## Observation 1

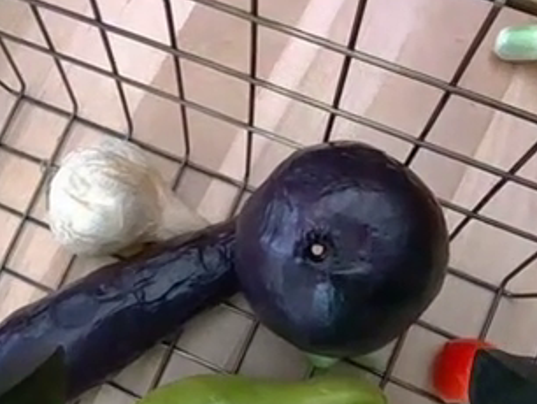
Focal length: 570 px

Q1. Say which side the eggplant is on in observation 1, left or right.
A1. left

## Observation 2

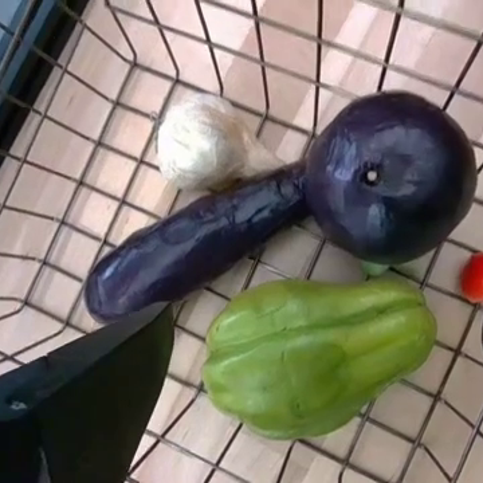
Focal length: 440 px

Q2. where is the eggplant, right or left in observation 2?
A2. right

